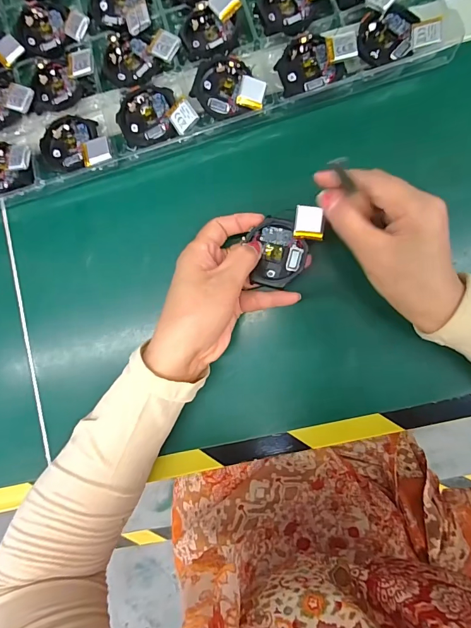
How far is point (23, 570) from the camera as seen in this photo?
0.844 feet

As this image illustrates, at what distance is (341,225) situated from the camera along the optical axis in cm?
23.3

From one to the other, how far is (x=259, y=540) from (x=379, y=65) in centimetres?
46.0

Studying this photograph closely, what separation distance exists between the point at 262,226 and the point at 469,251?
0.171 m

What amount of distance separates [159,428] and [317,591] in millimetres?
143

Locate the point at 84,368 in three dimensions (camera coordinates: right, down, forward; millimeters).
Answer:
(-130, 46, 322)

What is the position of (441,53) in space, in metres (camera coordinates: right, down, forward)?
(0.167, -0.211, 0.271)

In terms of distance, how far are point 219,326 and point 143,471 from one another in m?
0.126

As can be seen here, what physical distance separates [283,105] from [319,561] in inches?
14.29

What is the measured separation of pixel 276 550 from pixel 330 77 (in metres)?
0.443

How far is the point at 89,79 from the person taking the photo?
312mm

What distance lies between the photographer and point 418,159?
0.292 meters

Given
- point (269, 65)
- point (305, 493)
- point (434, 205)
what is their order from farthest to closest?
point (305, 493), point (269, 65), point (434, 205)

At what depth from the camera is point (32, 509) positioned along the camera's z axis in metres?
0.267

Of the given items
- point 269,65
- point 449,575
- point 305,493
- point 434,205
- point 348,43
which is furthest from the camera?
point 305,493

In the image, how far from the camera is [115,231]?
1.045ft

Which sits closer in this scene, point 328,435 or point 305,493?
point 328,435

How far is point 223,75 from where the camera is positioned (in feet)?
0.948

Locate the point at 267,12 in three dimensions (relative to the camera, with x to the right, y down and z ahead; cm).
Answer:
(2.7, -25.6, 28.8)

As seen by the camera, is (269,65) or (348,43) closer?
(348,43)

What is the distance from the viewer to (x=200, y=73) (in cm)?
28.3

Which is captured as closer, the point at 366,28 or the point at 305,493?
the point at 366,28

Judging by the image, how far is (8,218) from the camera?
32.7 centimetres
